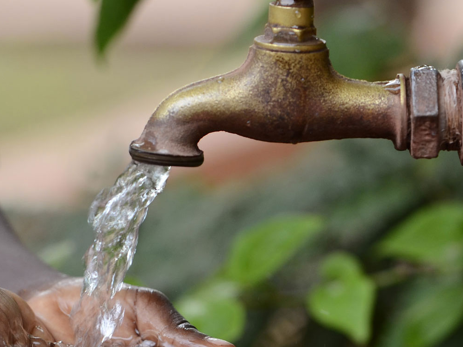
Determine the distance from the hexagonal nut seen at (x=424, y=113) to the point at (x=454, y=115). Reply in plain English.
The distance is about 9 mm.
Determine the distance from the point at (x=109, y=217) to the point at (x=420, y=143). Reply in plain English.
The distance is about 108 mm.
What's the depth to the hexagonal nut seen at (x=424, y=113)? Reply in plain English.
The hexagonal nut seen at (x=424, y=113) sits about 424 mm away.
